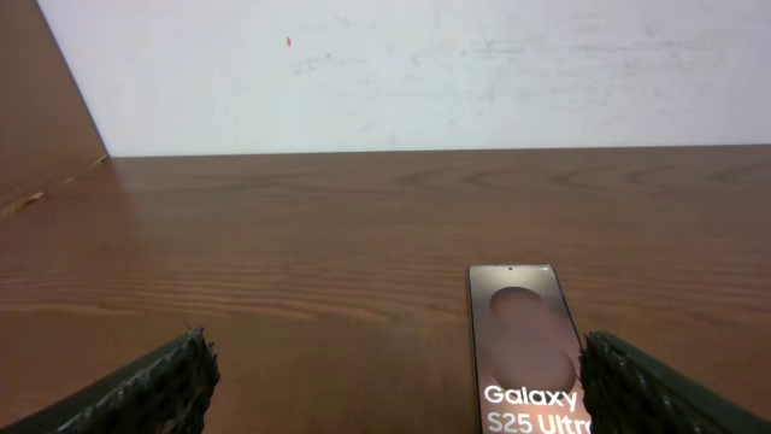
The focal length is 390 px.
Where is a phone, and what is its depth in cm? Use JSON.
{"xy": [523, 329], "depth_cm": 30.1}
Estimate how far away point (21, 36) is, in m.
0.529
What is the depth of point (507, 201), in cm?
46.7
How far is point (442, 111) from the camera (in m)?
0.578
